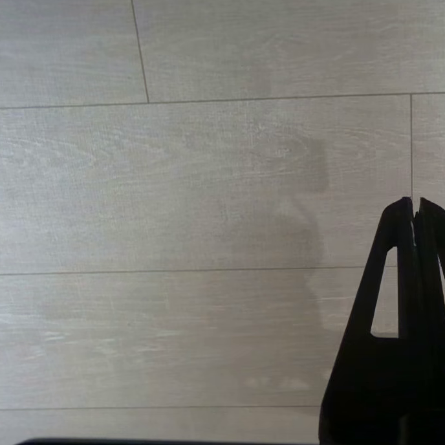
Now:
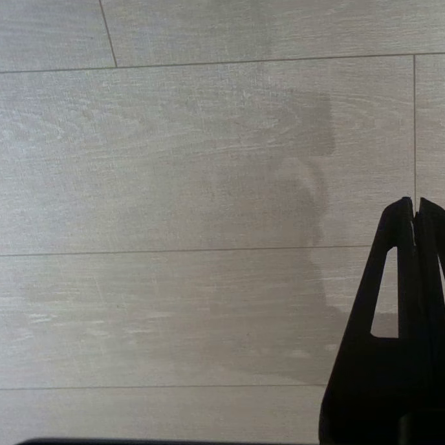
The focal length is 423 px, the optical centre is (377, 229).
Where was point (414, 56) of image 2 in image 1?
[411, 95]
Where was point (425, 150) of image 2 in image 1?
[421, 178]
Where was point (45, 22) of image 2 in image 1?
[90, 65]
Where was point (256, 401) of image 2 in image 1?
[257, 422]
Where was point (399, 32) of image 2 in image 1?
[397, 75]
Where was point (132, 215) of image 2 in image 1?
[151, 236]
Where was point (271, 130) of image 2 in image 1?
[282, 159]
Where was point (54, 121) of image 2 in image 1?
[87, 149]
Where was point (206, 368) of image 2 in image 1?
[210, 388]
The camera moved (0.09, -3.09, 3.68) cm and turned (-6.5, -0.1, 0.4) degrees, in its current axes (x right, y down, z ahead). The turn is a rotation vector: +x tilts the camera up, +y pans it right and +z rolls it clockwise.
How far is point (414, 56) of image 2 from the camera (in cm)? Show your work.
In image 1: (411, 95)
Lens distortion: small
Corrected for the turn = (411, 95) rotated by (6.5, 0.1, -0.4) degrees = (412, 40)
Disparity in y = 40 - 56 = -16 px
Pixels from centre = 40 - 229 = -189 px
Depth = (focal length · move down - pixels from centre · move ahead) / disparity = (423 · (-3.09) - (-189) · 3.68) / (-16) = (-1307.07 - (-695.52)) / (-16) = -611.55 / (-16) = 38.2 cm
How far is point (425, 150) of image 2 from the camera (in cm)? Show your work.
In image 1: (421, 178)
Lens distortion: small
Corrected for the turn = (421, 178) rotated by (6.5, 0.1, -0.4) degrees = (422, 128)
Disparity in y = 128 - 150 = -22 px
Pixels from centre = 128 - 229 = -101 px
Depth = (focal length · move down - pixels from centre · move ahead) / disparity = (423 · (-3.09) - (-101) · 3.68) / (-22) = (-1307.07 - (-371.68)) / (-22) = -935.39 / (-22) = 42.5 cm
